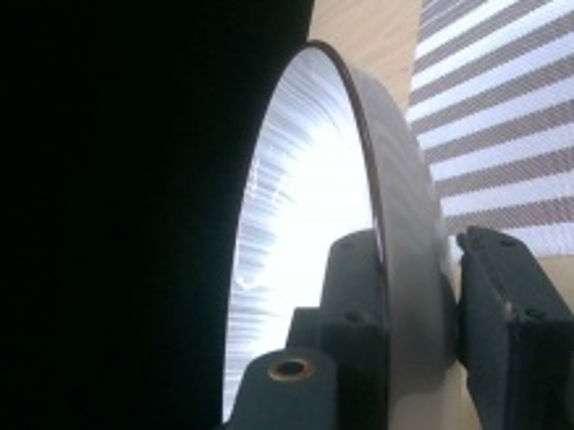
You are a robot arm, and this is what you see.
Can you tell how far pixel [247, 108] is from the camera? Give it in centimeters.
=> Around 132.6cm.
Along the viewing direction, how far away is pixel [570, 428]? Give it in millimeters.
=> Around 66mm.
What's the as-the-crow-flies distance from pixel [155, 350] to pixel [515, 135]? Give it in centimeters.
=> Around 106.6cm.
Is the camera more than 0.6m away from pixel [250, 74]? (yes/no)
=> Yes.
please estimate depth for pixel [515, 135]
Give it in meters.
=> Around 0.269m.
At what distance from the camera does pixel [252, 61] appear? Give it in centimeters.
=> Around 133.3cm.
